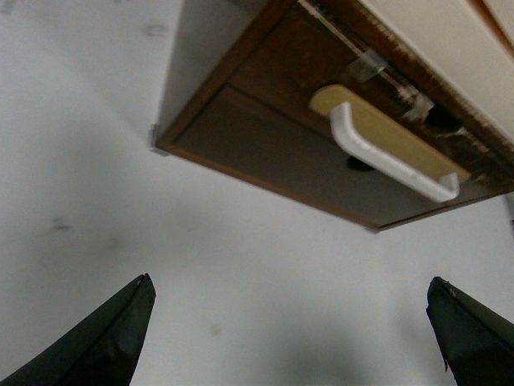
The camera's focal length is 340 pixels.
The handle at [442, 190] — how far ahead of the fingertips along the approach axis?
199 millimeters
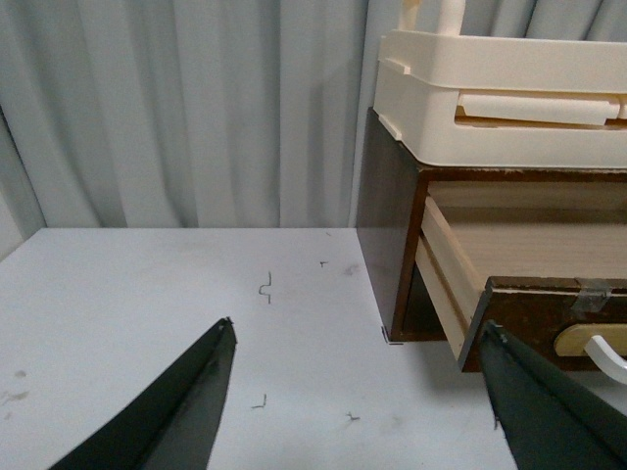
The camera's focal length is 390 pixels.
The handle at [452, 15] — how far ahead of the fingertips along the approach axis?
268 millimeters
